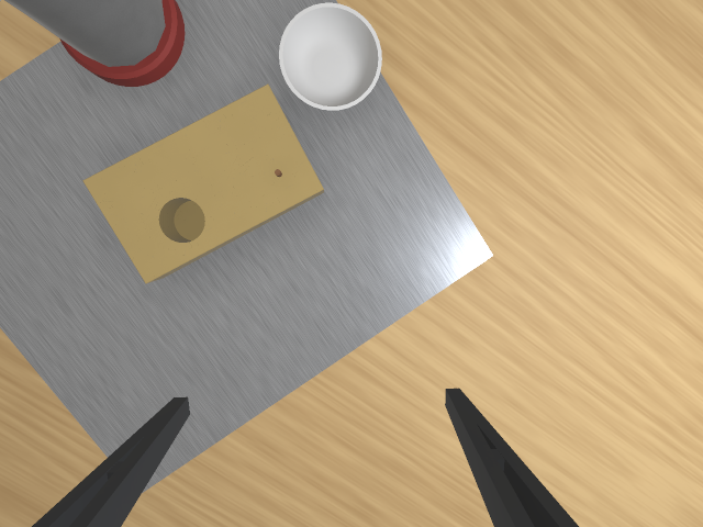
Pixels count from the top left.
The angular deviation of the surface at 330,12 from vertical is 25°.
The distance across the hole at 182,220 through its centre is 34 millimetres.
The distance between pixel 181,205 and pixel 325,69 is 165 millimetres.
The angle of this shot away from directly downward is 7°.
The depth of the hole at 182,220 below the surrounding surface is 31 millimetres.
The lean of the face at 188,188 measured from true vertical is 90°.
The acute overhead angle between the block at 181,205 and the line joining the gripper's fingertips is 26°.
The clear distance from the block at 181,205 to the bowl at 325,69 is 13 millimetres.
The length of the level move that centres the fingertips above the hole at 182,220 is 116 millimetres.
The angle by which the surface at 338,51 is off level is 1°.
